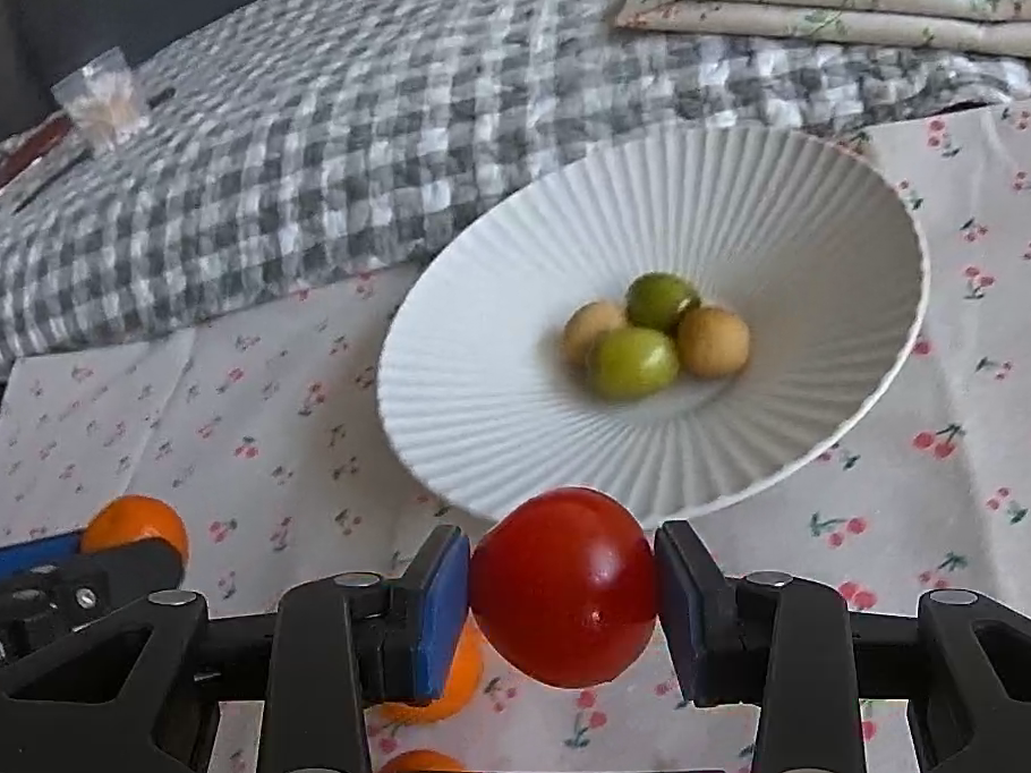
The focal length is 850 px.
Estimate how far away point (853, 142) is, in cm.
36.7
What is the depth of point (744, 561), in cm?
26.5
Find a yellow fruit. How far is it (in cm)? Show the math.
Pixel: (709, 336)
Edge pixels: (676, 342), (749, 342)
Size in pixels = 749 − 676 = 73 px
True size ≈ 2.7 cm
Depth = focal length × true size / size in pixels = 850 × 2.7 / 73 = 31.4 cm
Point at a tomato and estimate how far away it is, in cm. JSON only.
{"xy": [564, 576], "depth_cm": 12.7}
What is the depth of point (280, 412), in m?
0.41
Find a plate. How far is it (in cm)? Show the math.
Pixel: (778, 223)
Edge pixels: (398, 454), (907, 212)
Size in pixels = √((907 − 398)² + (454 − 212)²) = 564 px
True size ≈ 20.8 cm
Depth = focal length × true size / size in pixels = 850 × 20.8 / 564 = 31.3 cm
